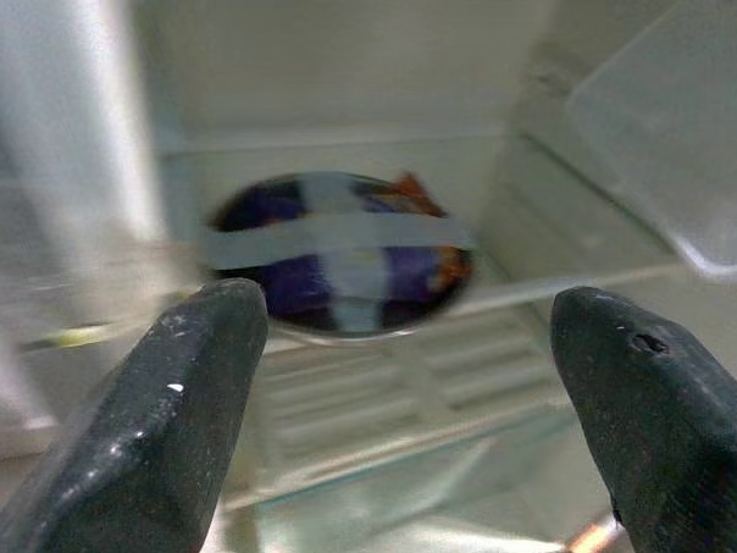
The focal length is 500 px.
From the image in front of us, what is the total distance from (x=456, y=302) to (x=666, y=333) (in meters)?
0.233

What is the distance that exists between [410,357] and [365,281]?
0.199m

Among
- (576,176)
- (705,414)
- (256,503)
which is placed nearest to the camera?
(705,414)

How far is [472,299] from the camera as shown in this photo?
0.316m

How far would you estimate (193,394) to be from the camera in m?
0.066

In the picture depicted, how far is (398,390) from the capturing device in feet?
1.430

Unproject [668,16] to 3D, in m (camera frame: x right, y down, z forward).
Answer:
(0.224, -0.194, 0.360)

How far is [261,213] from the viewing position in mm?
310

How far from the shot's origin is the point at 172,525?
64mm

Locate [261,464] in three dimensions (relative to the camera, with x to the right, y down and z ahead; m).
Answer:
(-0.083, 0.146, 0.383)

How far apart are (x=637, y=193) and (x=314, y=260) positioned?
0.971 ft

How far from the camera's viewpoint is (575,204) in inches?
18.63

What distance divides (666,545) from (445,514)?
583 millimetres

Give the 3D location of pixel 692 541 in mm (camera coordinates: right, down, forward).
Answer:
(41, 33, 61)

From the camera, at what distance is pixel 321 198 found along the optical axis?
322 mm

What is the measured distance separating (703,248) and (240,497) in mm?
399

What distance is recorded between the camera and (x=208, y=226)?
0.299m

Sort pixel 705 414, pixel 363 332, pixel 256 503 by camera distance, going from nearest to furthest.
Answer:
pixel 705 414 < pixel 363 332 < pixel 256 503

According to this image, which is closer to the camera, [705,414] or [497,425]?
[705,414]

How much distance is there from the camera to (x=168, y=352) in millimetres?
67

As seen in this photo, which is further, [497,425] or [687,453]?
[497,425]

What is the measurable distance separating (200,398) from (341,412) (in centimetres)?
36.2

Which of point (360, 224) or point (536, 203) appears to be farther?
point (536, 203)
